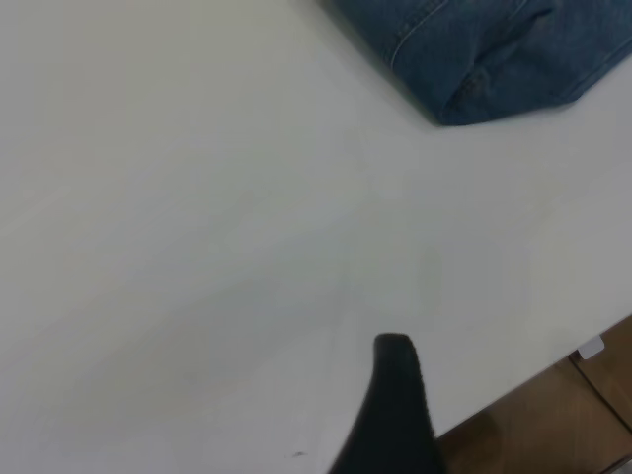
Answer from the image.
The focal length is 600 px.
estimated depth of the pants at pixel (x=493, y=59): 49.0 cm.
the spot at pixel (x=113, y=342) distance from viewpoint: 41.2 cm.
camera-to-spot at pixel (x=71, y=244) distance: 44.2 cm.
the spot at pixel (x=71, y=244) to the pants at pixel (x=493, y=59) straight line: 35.5 cm.
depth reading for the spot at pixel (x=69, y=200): 45.7 cm.
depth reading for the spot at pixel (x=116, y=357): 40.8 cm.
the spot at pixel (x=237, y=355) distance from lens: 41.1 cm.
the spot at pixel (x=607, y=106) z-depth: 51.8 cm.
